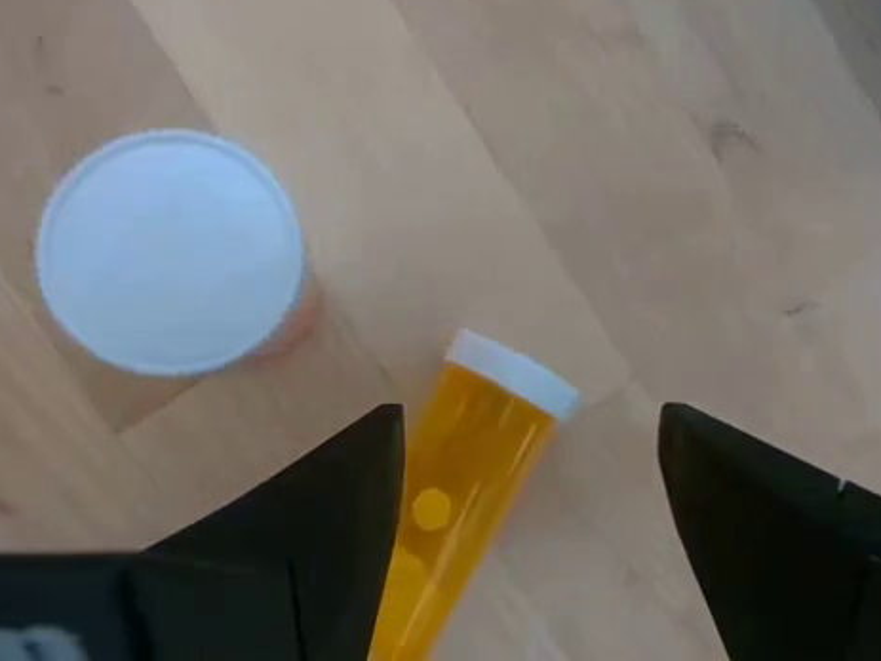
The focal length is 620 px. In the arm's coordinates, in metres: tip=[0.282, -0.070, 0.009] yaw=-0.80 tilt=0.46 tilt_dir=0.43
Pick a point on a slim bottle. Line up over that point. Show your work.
Slim bottle: at (467, 475)
Spot straight below the gripper: (518, 422)
Gap right in the picture ~ -0.010 m
Gap up in the picture ~ -0.010 m
Picture right, in the arm's axes = (cos(yaw), sin(yaw)) = (cos(-0.80), sin(-0.80)) = (0.697, -0.717)
Picture up, in the arm's axes = (-sin(yaw), cos(yaw)) = (0.717, 0.697)
Move = gap right * picture right + gap up * picture up = -0.010 * (0.697, -0.717) + (-0.010) * (0.717, 0.697) = (-0.014, 0.000) m
Target = tip + move = (0.282, -0.070) + (-0.014, 0.000) = (0.268, -0.070) m
Length of the move = sqrt((-0.014)**2 + 0.000**2) = 0.014 m
Lined up before moving (within 0.02 m)? 0.014 < 0.02, so yes
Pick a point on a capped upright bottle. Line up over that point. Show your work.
Capped upright bottle: at (172, 248)
Spot straight below the gripper: (518, 422)
Gap right in the picture ~ -0.049 m
Gap up in the picture ~ 0.023 m
Picture right, in the arm's axes = (cos(yaw), sin(yaw)) = (cos(-0.80), sin(-0.80)) = (0.697, -0.717)
Picture up, in the arm's axes = (-sin(yaw), cos(yaw)) = (0.717, 0.697)
Move = gap right * picture right + gap up * picture up = -0.049 * (0.697, -0.717) + 0.023 * (0.717, 0.697) = (-0.018, 0.051) m
Target = tip + move = (0.282, -0.070) + (-0.018, 0.051) = (0.264, -0.019) m
Length of the move = sqrt((-0.018)**2 + 0.051**2) = 0.054 m
Lined up before moving (within 0.02 m)? 0.054 >= 0.02, so no
